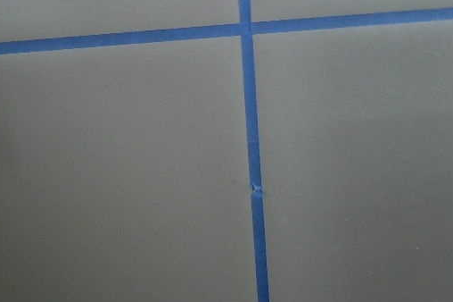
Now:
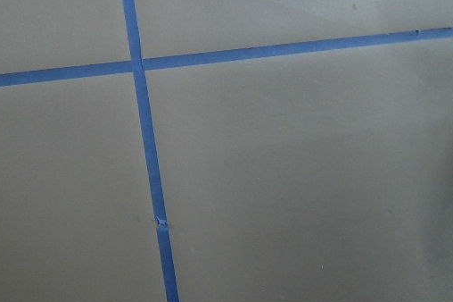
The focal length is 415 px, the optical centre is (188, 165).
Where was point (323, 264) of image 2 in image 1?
[418, 245]
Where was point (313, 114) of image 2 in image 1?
[427, 90]
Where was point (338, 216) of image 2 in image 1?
[441, 199]
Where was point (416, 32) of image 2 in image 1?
out of view
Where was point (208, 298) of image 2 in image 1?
[295, 266]
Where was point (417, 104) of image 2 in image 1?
out of view
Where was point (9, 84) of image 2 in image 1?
[120, 43]
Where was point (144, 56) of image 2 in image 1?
[253, 20]
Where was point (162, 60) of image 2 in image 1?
[271, 24]
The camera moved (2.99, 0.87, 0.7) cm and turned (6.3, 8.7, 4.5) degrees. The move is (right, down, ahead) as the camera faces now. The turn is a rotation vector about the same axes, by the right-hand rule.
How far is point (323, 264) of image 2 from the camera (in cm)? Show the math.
Same point in image 1: (418, 245)
Lens distortion: small
With the camera's turn undone = (418, 245) rotated by (-6.3, -8.7, -4.5) degrees = (353, 271)
Parallax in x = 353 - 323 = 30 px
Pixels from centre = 353 - 188 = 165 px
Depth = (focal length * move right - pixels from centre * move ahead) / parallax = (415 * 2.99 - 165 * 0.7) / 30 = (1240.85 - 115.5) / 30 = 1125.35 / 30 = 37.5 cm
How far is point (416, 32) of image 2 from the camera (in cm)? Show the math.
Same point in image 1: out of view, so can't triangulate
Depth by eye: about 39.3 cm
